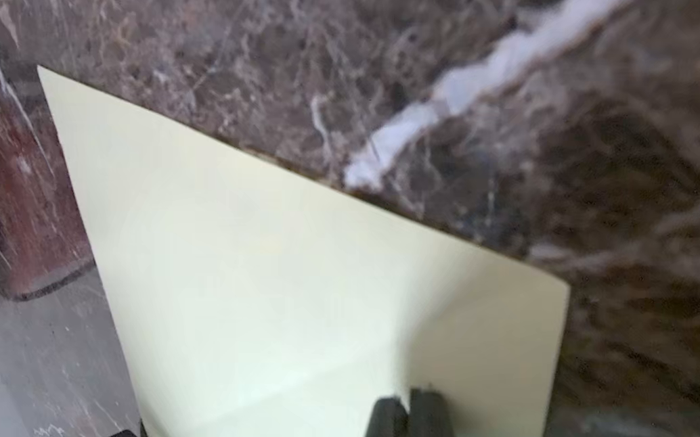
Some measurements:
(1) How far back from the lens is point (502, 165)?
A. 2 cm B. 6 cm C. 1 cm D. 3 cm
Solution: B.
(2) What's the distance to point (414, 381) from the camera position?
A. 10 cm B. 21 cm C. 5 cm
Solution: A.
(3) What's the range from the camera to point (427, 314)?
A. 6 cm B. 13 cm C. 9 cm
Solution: C.
